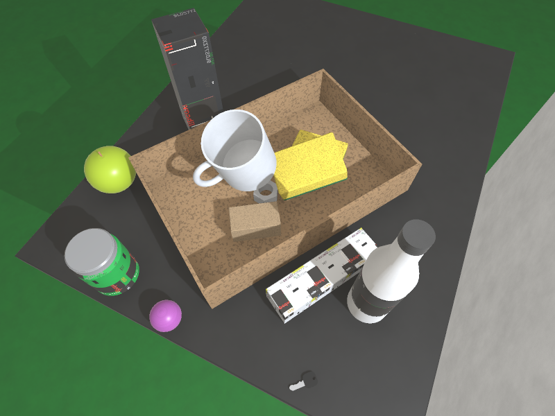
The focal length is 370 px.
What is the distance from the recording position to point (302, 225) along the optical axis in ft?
1.970

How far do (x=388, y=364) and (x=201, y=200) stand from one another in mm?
379

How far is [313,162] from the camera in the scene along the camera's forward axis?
0.584 metres

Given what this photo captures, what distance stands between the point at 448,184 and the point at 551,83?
6.605 ft

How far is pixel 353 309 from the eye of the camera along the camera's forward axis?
515 mm

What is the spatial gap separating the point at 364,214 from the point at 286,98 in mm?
259

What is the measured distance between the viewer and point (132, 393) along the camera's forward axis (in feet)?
4.306

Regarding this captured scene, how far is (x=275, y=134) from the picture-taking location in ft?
2.288

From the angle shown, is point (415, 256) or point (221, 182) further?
point (221, 182)

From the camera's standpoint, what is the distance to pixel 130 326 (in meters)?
1.429

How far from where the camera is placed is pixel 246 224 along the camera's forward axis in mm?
559

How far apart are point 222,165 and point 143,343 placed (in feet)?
3.508

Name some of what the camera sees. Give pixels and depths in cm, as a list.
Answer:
- mug (236, 149): 61.1 cm
- box (190, 65): 56.3 cm
- key (306, 381): 48.6 cm

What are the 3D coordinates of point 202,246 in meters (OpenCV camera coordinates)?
(-0.118, 0.061, 0.583)

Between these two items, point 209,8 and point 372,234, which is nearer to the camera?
point 372,234

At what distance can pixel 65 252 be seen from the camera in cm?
47.6

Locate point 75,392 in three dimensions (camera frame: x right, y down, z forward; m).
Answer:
(-0.720, 0.658, 1.316)
